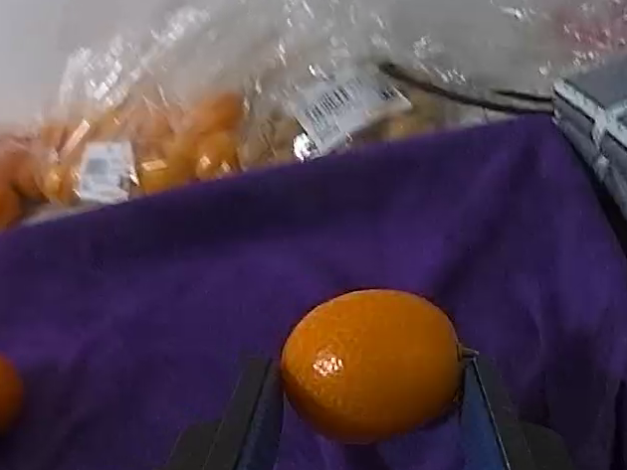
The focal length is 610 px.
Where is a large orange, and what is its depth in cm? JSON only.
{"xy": [372, 365], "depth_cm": 10.9}
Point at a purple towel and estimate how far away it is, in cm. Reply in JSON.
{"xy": [181, 297], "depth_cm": 26.9}
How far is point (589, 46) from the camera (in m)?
0.280
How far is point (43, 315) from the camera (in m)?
0.285
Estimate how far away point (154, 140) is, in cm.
34.6
